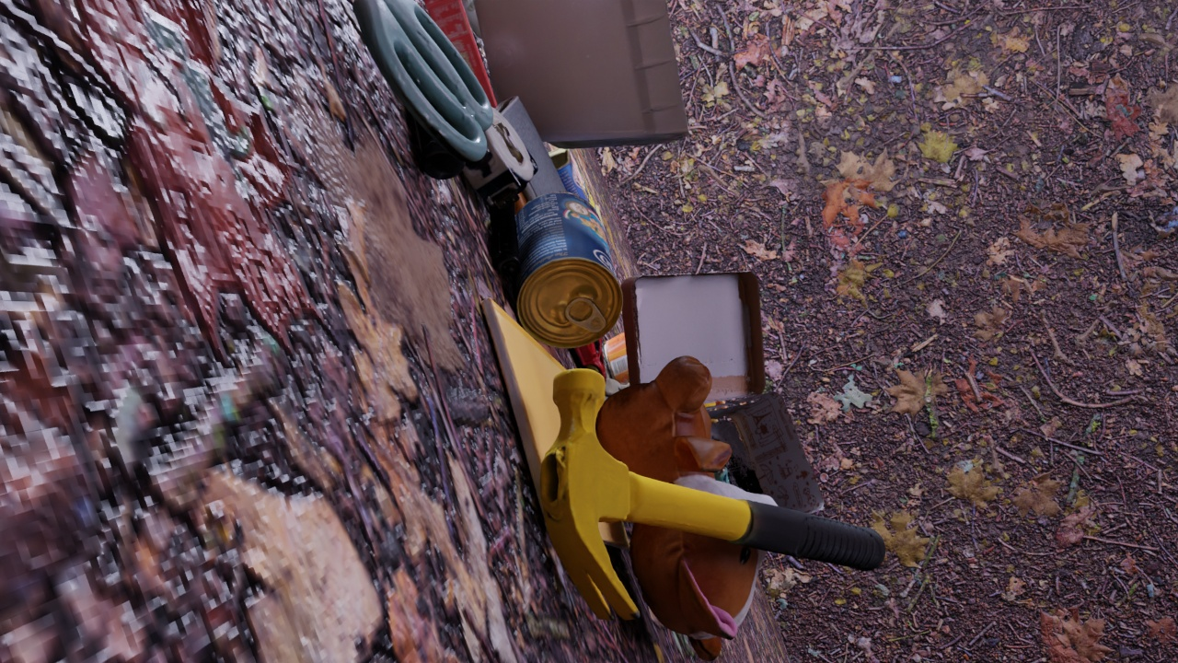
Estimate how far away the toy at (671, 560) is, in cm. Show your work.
Opposite edges: (636, 383), (715, 658)
True size ≈ 20.8 cm
Apparent size = sqrt((715 - 636)^2 + (658 - 383)^2) = 286 px
Focal length ≈ 840 px
Depth = focal length * true size / apparent size = 840 * 20.8 / 286 = 61.1 cm
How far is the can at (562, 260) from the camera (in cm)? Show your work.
Opposite edges: (566, 192), (566, 348)
True size ≈ 11.8 cm
Apparent size = 348 - 192 = 156 px
Depth = focal length * true size / apparent size = 840 * 11.8 / 156 = 63.5 cm
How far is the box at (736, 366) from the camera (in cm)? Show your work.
Opposite edges: (719, 273), (789, 508)
True size ≈ 24.0 cm
Apparent size = sqrt((789 - 719)^2 + (508 - 273)^2) = 245 px
Depth = focal length * true size / apparent size = 840 * 24.0 / 245 = 82.3 cm
